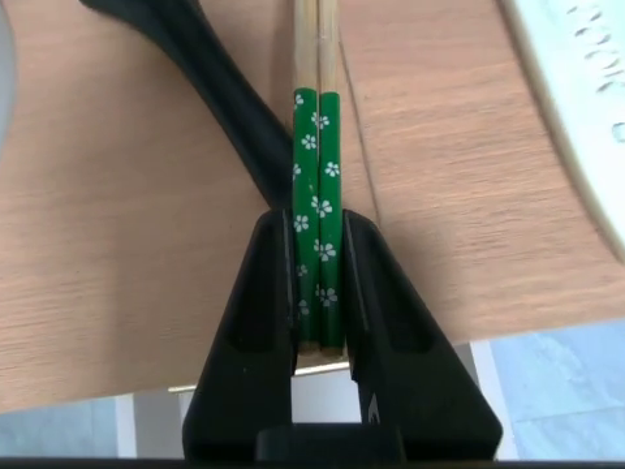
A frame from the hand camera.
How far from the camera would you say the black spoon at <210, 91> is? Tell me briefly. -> 16.2 centimetres or so.
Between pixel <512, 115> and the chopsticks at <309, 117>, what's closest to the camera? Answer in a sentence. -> The chopsticks at <309, 117> are closer to the camera.
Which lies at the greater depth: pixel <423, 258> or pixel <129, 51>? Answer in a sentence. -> Pixel <129, 51> is further.
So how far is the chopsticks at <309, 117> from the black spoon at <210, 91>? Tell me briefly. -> Roughly 5.6 centimetres in a straight line.
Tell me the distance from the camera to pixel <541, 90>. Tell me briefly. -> 16.5 centimetres or so.
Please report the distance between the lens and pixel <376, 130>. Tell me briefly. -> Estimated at 16.6 centimetres.
